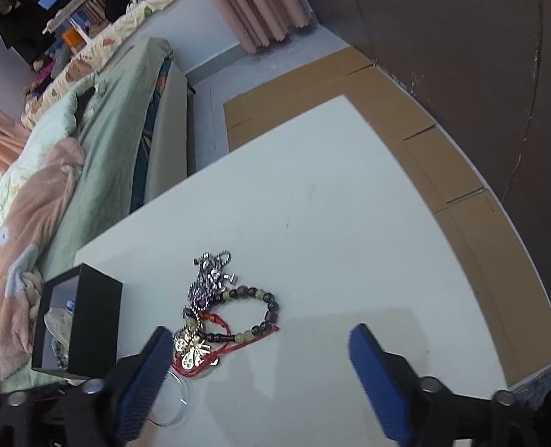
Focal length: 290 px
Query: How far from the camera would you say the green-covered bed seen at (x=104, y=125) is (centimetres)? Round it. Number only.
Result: 67
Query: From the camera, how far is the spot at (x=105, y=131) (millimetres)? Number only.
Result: 650
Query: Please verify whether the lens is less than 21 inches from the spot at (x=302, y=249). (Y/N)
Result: Y
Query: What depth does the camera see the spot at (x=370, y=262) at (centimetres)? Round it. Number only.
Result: 19
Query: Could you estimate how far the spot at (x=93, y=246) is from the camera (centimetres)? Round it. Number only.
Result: 37
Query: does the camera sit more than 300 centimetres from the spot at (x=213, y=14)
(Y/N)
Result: N
